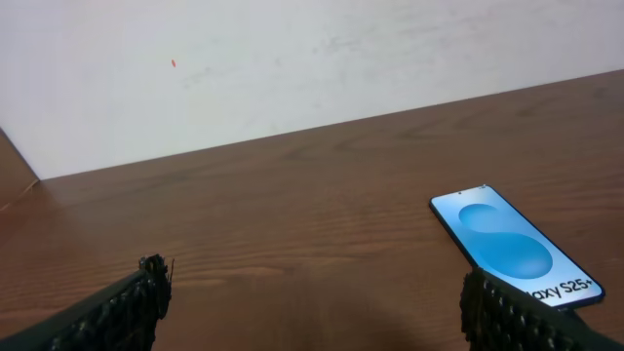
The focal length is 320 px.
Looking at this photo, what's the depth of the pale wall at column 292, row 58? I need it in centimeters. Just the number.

55.5

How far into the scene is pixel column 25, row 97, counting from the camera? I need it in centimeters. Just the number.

55.8

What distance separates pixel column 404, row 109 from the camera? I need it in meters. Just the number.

0.616

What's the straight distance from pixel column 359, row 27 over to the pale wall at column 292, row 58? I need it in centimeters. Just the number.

12.6

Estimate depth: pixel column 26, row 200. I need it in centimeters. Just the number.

57.4

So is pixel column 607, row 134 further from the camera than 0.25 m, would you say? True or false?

True

